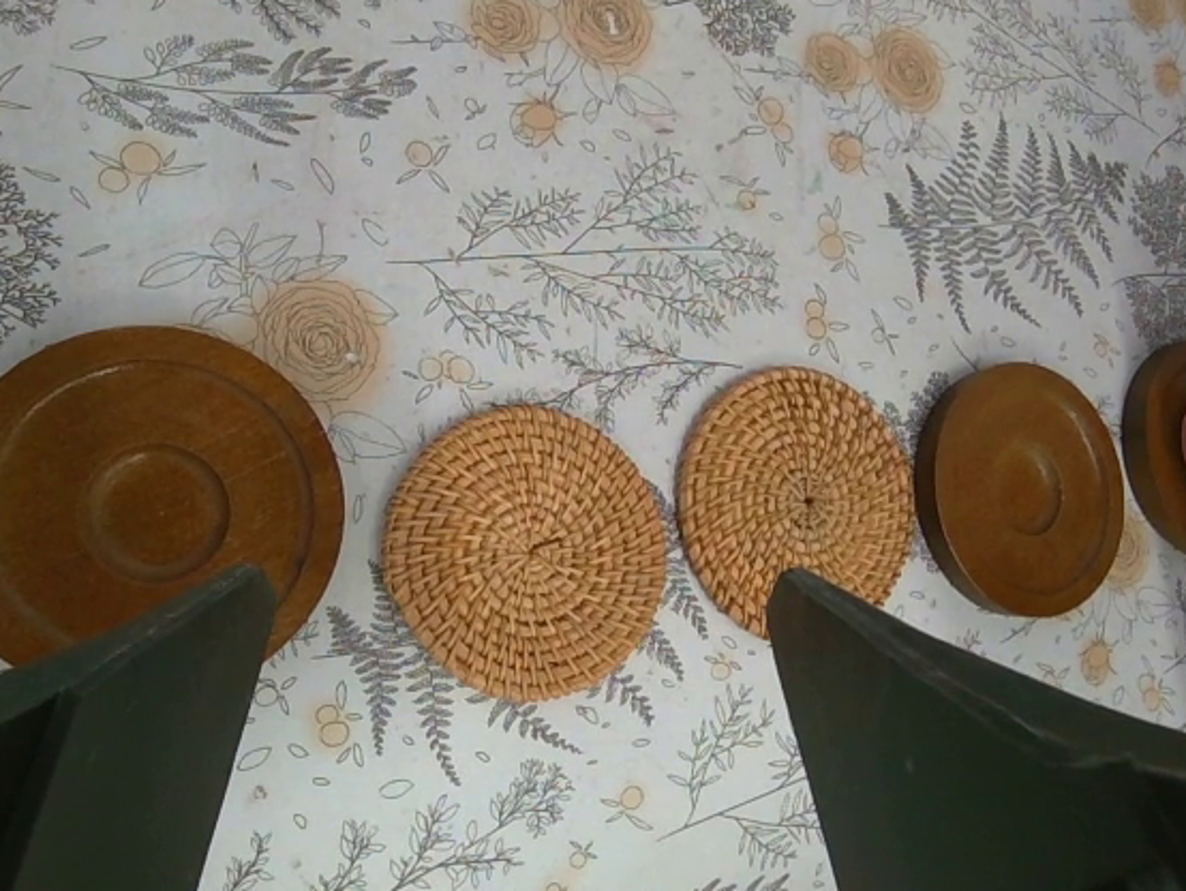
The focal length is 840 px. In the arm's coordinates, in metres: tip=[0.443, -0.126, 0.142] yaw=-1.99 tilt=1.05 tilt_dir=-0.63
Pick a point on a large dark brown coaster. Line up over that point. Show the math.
Large dark brown coaster: at (1178, 373)
Spot straight below the gripper: (390, 590)
Gap right in the picture ≈ 0.367 m
Gap up in the picture ≈ 0.101 m
Picture right, in the arm's axes = (cos(yaw), sin(yaw)) = (cos(-1.99), sin(-1.99)) = (-0.407, -0.913)
Picture up, in the arm's axes = (-sin(yaw), cos(yaw)) = (0.913, -0.407)
Move = gap right · picture right + gap up · picture up = 0.367 · (-0.407, -0.913) + 0.101 · (0.913, -0.407) = (-0.057, -0.376) m
Target = tip + move = (0.443, -0.126) + (-0.057, -0.376) = (0.386, -0.502) m
Length of the move = √((-0.057)² + (-0.376)²) = 0.380 m
Already lined up (within 0.02 m)? 0.380 ≥ 0.02, so no
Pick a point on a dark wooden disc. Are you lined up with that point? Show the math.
Dark wooden disc: at (140, 459)
Spot straight below the gripper: (390, 590)
Gap right in the picture ≈ -0.075 m
Gap up in the picture ≈ 0.038 m
Picture right, in the arm's axes = (cos(yaw), sin(yaw)) = (cos(-1.99), sin(-1.99)) = (-0.407, -0.913)
Picture up, in the arm's axes = (-sin(yaw), cos(yaw)) = (0.913, -0.407)
Move = gap right · picture right + gap up · picture up = -0.075 · (-0.407, -0.913) + 0.038 · (0.913, -0.407) = (0.065, 0.053) m
Target = tip + move = (0.443, -0.126) + (0.065, 0.053) = (0.508, -0.073) m
Length of the move = √(0.065² + 0.053²) = 0.084 m
Lined up (within 0.02 m)? 0.084 ≥ 0.02, so no
